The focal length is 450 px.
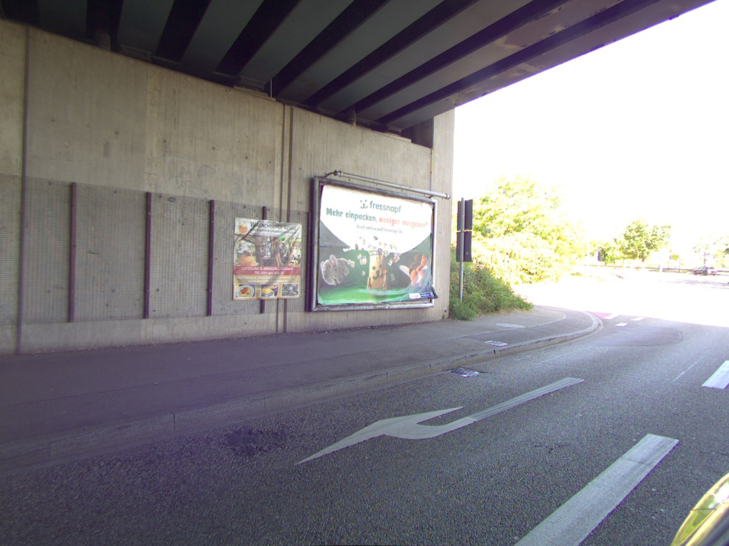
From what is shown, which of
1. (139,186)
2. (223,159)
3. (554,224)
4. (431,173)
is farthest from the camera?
(554,224)

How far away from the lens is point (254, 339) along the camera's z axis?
8161 mm

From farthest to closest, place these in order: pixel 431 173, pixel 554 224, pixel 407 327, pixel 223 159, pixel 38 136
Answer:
pixel 554 224 > pixel 431 173 > pixel 407 327 > pixel 223 159 > pixel 38 136

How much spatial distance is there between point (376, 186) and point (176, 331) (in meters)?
5.30

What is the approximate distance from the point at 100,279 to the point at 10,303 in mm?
1141

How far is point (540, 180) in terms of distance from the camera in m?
60.7

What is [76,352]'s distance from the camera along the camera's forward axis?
6.41 m

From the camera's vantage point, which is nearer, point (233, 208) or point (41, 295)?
point (41, 295)

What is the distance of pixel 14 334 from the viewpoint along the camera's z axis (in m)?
6.27

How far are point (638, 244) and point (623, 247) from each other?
893cm

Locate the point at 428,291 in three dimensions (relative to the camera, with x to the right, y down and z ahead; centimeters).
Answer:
(163, 46, 1149)

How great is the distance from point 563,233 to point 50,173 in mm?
56833

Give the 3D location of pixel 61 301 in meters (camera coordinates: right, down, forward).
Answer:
(-4.45, 0.41, 6.59)

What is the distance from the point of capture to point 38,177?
6364 millimetres

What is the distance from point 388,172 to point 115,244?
20.4 ft

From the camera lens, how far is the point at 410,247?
37.0 ft

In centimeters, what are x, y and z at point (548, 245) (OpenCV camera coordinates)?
(2048, -303, 5061)

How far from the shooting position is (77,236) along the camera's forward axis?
671cm

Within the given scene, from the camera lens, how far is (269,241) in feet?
28.8

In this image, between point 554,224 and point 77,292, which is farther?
point 554,224

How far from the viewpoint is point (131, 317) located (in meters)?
7.21

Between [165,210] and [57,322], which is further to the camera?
[165,210]

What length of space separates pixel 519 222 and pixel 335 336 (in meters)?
54.8
